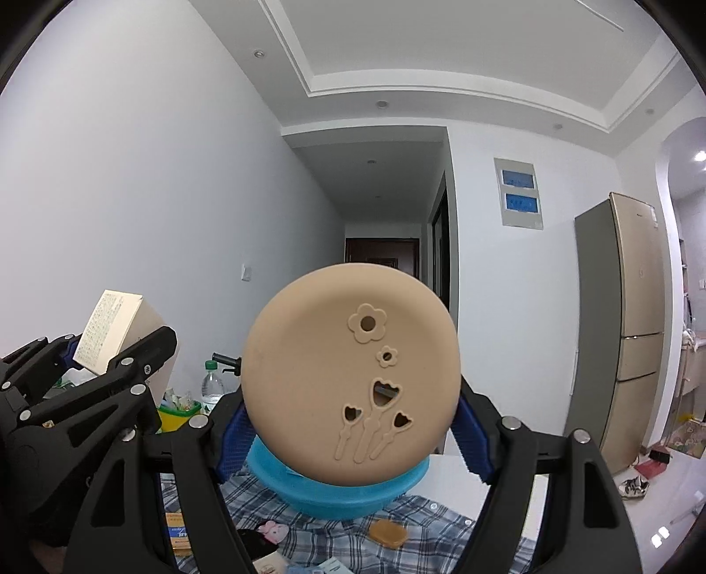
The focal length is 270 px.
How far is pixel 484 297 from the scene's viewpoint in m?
1.539

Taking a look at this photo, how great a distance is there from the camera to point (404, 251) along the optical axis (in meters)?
4.318

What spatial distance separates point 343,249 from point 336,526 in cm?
426.7

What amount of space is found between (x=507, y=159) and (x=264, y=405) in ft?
6.824

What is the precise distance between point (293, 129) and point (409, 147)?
96.8cm

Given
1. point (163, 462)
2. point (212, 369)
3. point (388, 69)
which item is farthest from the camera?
point (388, 69)

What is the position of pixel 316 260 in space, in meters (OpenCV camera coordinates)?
(-0.386, -0.380, 2.919)

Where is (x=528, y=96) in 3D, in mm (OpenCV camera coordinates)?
(1235, -1385, 1194)

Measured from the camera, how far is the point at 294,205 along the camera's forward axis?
222.7 centimetres

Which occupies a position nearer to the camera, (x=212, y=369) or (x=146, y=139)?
(x=212, y=369)

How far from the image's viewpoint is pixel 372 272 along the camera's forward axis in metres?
0.092

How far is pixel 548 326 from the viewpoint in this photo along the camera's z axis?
4.708 feet

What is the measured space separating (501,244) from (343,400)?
177.0cm

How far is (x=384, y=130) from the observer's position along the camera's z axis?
1769mm

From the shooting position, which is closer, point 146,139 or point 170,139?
point 146,139

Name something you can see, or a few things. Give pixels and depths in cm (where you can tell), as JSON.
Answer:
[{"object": "blue plastic basin", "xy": [340, 490]}, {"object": "tan round flower-embossed case", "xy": [351, 375], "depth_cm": 8.5}]

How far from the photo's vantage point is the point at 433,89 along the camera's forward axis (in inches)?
51.94

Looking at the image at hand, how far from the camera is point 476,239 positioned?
1.562 metres
